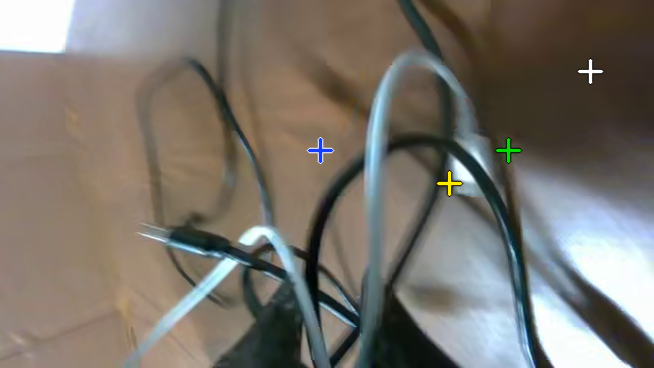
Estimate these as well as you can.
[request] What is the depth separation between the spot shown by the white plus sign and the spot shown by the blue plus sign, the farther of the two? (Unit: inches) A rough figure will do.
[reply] approx. 4 inches
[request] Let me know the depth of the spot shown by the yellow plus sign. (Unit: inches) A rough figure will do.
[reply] approx. 6 inches
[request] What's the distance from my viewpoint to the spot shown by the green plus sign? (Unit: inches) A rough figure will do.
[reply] approx. 5 inches
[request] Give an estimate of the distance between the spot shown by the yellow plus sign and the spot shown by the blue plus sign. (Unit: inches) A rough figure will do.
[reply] approx. 3 inches
